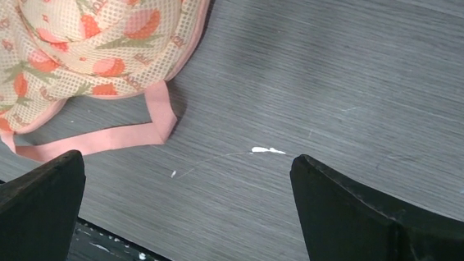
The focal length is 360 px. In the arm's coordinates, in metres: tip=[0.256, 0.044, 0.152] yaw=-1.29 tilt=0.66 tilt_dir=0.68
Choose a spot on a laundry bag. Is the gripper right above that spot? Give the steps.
Laundry bag: pixel (54, 15)
Where the gripper would land: (242, 92)
Gap right in the image ≈ -0.127 m
Gap up in the image ≈ 0.060 m
Image right, in the arm's axes = (cos(yaw), sin(yaw)) = (cos(-1.29), sin(-1.29)) = (0.277, -0.961)
Image up, in the arm's axes = (-sin(yaw), cos(yaw)) = (0.961, 0.277)
Move = gap right × image right + gap up × image up = -0.127 × (0.277, -0.961) + 0.060 × (0.961, 0.277) = (0.022, 0.139) m
New position = tip + move = (0.256, 0.044) + (0.022, 0.139) = (0.278, 0.183) m
Length of the move = √(0.022² + 0.139²) = 0.141 m
Lined up (within 0.02 m)? 0.141 ≥ 0.02, so no
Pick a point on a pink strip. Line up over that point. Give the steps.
Pink strip: pixel (115, 138)
Where the gripper would land: (242, 92)
Gap right in the image ≈ -0.119 m
Gap up in the image ≈ -0.051 m
Image right, in the arm's axes = (cos(yaw), sin(yaw)) = (cos(-1.29), sin(-1.29)) = (0.277, -0.961)
Image up, in the arm's axes = (-sin(yaw), cos(yaw)) = (0.961, 0.277)
Move = gap right × image right + gap up × image up = -0.119 × (0.277, -0.961) + (-0.051) × (0.961, 0.277) = (-0.082, 0.100) m
New position = tip + move = (0.256, 0.044) + (-0.082, 0.100) = (0.174, 0.144) m
Length of the move = √((-0.082)² + 0.100²) = 0.129 m
Lined up before moving (within 0.02 m)? 0.129 ≥ 0.02, so no
